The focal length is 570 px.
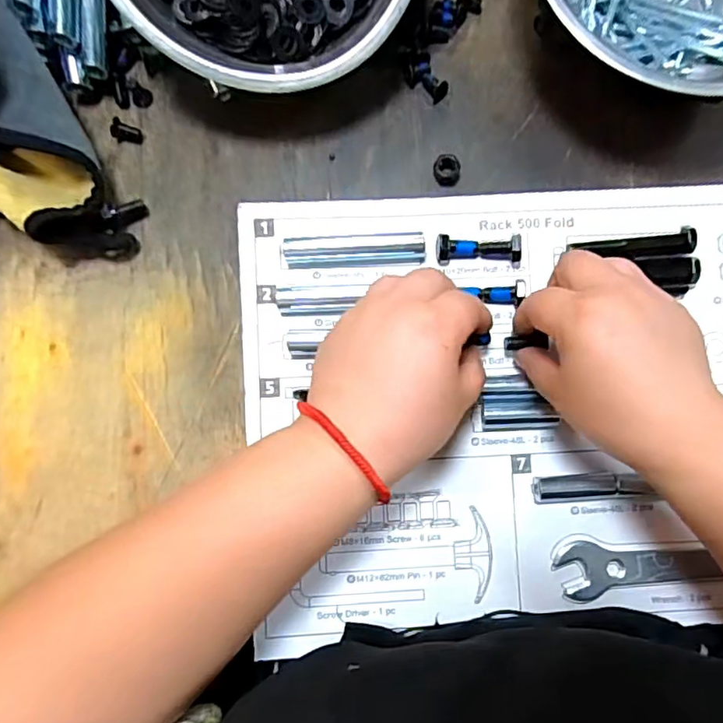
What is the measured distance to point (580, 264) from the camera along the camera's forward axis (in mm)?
300

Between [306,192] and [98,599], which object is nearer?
[98,599]

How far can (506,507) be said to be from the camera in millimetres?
344

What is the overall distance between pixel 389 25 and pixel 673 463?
0.293 m

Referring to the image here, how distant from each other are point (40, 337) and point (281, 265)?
6.29 inches

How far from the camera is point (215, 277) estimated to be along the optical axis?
1.276ft

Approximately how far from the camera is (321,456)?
0.263m

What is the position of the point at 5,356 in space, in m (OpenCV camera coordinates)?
(-0.223, 0.000, 0.390)

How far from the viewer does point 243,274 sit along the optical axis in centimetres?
37.9

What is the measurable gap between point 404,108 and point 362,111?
0.028 meters

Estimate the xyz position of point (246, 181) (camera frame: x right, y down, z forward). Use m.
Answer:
(-0.073, -0.116, 0.400)

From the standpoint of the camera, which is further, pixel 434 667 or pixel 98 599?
pixel 98 599

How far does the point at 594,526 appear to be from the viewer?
1.103 feet

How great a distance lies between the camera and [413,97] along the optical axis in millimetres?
399

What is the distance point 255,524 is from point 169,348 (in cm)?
16.7

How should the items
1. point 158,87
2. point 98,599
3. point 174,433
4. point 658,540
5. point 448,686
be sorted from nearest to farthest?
point 448,686 → point 98,599 → point 658,540 → point 174,433 → point 158,87

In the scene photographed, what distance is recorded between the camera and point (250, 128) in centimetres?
40.4

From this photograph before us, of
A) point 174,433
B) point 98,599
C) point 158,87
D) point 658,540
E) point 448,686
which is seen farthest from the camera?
point 158,87

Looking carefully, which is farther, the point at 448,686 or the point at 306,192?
the point at 306,192

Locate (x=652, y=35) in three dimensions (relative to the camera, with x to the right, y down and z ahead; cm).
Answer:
(19.1, -21.1, 37.7)

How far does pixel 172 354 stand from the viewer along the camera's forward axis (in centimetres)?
38.3

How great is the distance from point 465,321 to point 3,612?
248 millimetres

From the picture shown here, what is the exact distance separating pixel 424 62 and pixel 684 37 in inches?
6.69
